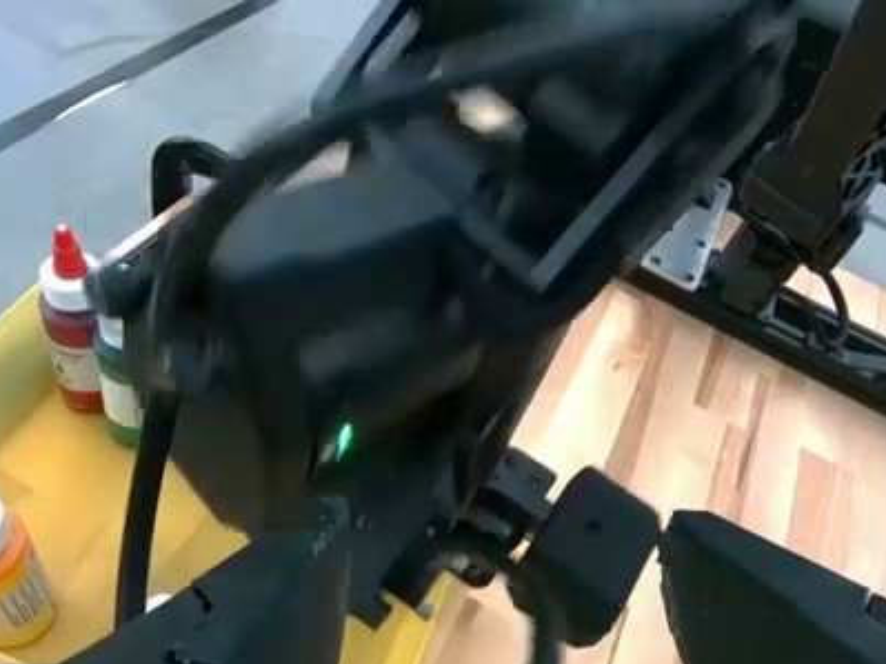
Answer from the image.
### Robot, how far forward along the tool axis is the small food coloring bottle at column 65, row 307 from your fingertips?
23.8 cm.

### Sideways distance, fingertips to the small food coloring bottle at column 65, row 307?
19.3 cm left.

